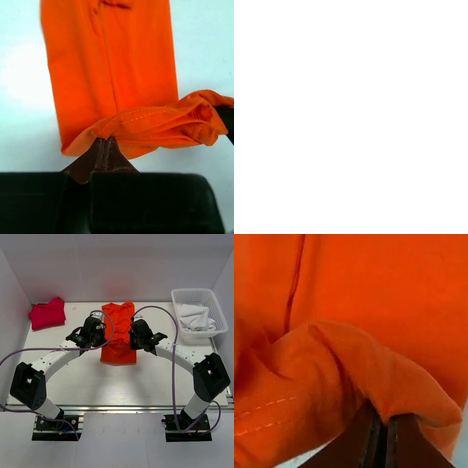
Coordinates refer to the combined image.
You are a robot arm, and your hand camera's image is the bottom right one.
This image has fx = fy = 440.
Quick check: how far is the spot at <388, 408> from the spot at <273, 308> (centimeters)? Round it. ~16 cm
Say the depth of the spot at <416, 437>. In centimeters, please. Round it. That's 10 cm.
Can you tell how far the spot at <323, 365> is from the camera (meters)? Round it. It's roughly 0.14 m from the lens.
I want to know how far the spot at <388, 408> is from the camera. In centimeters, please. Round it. Approximately 12 cm.
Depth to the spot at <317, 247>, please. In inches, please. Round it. I'd estimate 10 in.
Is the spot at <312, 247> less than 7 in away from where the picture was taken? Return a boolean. False
